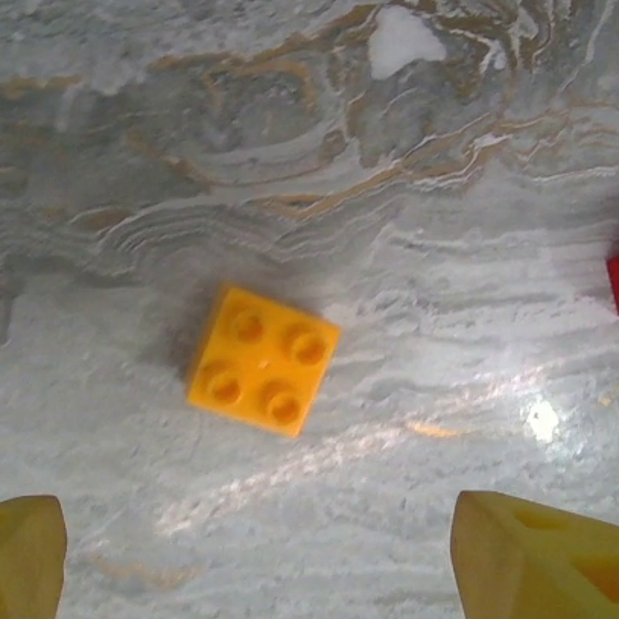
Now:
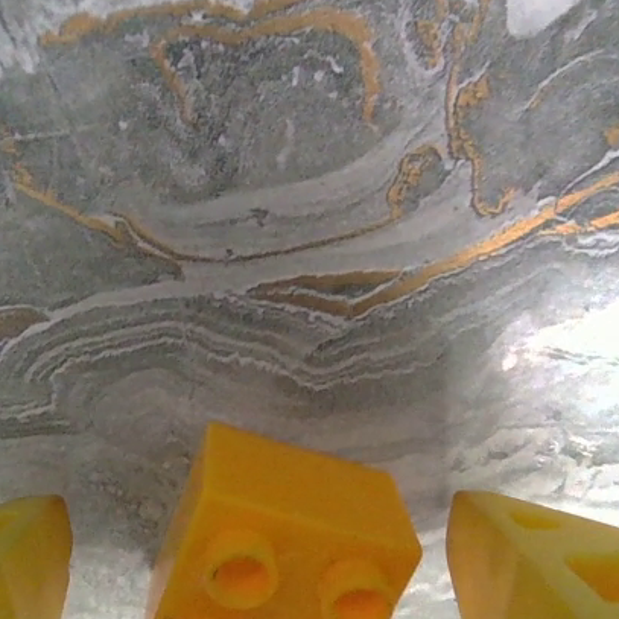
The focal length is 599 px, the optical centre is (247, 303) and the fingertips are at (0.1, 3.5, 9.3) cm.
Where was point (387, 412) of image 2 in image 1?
[320, 277]
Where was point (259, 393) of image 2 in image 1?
[250, 263]
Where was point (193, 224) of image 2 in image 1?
[219, 164]
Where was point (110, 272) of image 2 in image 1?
[172, 189]
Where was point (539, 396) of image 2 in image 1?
[401, 270]
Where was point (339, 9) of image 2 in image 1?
[294, 62]
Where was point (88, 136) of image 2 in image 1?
[167, 115]
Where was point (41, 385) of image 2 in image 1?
[127, 255]
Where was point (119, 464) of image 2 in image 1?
[168, 307]
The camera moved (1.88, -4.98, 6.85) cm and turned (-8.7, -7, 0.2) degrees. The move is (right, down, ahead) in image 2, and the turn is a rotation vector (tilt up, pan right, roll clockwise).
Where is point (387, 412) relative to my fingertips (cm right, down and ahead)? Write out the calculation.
Same point in image 1: (320, 277)
Lens distortion: small
Without the rotation = (320, 277) rotated by (8.7, 7, -0.2) degrees = (398, 182)
Disparity in y = 182 - 412 = -230 px
Pixels from centre = 182 - 303 = -121 px
Depth = (focal length * move down - pixels from centre * move ahead) / disparity = (599 * (-4.98) - (-121) * 6.85) / (-230) = (-2983.02 - (-828.85)) / (-230) = -2154.17 / (-230) = 9.4 cm
Right of the camera = (x - centre x) * depth / focal length = (387 - 247) * 9.4 / 599 = 2.2 cm
Down from the camera = (y - centre y) * depth / focal length = (412 - 303) * 9.4 / 599 = 1.7 cm
Offset = (right, down, depth) - fingertips = (2.2, 1.7, 9.4) - (0.1, 3.5, 9.3) = (2.1, -1.8, 0.1) cm
Between the fingers? maybe
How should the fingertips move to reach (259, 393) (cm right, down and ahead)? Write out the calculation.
Same point in image 1: (250, 263)
Lens distortion: small
Without the rotation = (250, 263) rotated by (8.7, 7, -0.2) degrees = (324, 169)
Disparity in y = 169 - 393 = -224 px
Pixels from centre = 169 - 303 = -134 px
Depth = (focal length * move down - pixels from centre * move ahead) / disparity = (599 * (-4.98) - (-134) * 6.85) / (-224) = (-2983.02 - (-917.9)) / (-224) = -2065.12 / (-224) = 9.2 cm
Right of the camera = (x - centre x) * depth / focal length = (259 - 247) * 9.2 / 599 = 0.2 cm
Down from the camera = (y - centre y) * depth / focal length = (393 - 303) * 9.2 / 599 = 1.4 cm
Offset = (right, down, depth) - fingertips = (0.2, 1.4, 9.2) - (0.1, 3.5, 9.3) = (0.1, -2.1, -0.1) cm
Between the fingers? no
